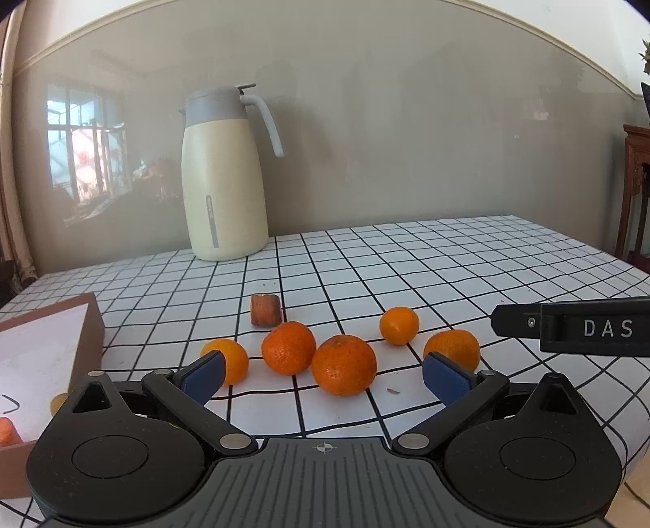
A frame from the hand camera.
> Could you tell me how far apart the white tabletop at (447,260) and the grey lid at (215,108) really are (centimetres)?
39.7 cm
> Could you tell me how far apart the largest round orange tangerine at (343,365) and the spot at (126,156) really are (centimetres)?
57.7 cm
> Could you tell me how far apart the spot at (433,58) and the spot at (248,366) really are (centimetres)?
67.2 cm
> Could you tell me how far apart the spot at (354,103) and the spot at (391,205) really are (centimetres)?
22.1 cm
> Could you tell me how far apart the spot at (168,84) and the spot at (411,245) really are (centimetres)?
53.9 cm
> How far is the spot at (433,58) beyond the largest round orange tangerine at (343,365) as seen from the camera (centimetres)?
31.5 cm
